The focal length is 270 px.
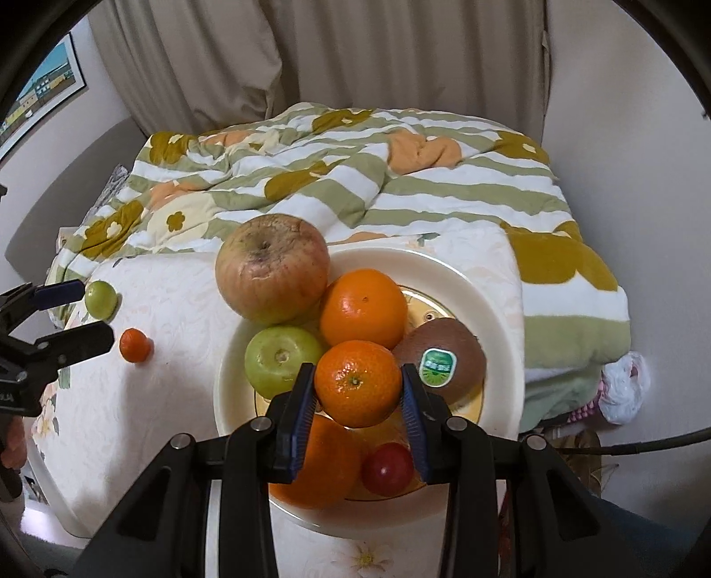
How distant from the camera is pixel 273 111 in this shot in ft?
3.32

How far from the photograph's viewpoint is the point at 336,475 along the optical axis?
0.12m

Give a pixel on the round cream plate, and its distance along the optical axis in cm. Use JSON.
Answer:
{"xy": [467, 285], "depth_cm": 17.9}

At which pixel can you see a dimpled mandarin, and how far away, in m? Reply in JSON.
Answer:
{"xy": [358, 383], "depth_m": 0.104}

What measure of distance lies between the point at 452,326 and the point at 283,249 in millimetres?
104

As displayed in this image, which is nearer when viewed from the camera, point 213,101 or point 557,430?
point 557,430

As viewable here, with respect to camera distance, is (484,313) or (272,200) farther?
(272,200)

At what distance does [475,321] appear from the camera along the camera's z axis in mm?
177

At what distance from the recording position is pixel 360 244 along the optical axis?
213 millimetres

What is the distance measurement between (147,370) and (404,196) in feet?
1.94

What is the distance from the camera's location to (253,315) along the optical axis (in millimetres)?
150

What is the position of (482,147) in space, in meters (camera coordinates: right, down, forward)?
(0.372, -0.461, 0.647)

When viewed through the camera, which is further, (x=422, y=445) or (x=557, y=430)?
(x=557, y=430)

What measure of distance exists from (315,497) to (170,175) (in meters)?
1.13

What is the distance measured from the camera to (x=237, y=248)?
0.472 feet

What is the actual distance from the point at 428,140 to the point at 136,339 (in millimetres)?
810

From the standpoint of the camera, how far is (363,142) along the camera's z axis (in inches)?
28.78

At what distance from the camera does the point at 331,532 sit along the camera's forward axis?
0.11m

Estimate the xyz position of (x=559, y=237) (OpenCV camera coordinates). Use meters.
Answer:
(0.326, -0.107, 0.341)
